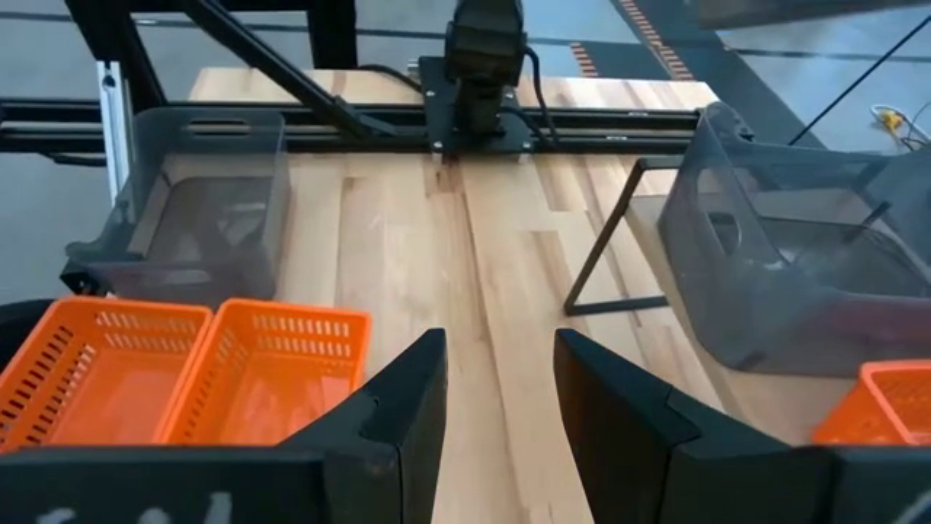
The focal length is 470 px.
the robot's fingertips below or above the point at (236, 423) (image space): above
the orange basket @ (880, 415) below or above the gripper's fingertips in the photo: below
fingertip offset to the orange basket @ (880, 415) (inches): right 6.3, then down 2.7, then forward 2.4
